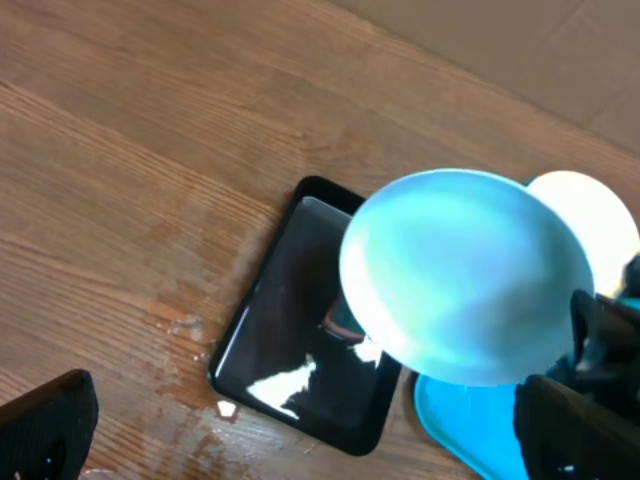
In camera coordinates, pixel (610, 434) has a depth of 6.9 cm.
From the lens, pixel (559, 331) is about 30.8 cm away.
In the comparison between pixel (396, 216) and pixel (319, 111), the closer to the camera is pixel (396, 216).
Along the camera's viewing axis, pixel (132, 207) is 48.9 cm out.
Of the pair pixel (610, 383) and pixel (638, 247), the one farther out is pixel (638, 247).
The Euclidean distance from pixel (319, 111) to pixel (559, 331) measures 41.6 cm.
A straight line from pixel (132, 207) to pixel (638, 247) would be 67.8 cm long.
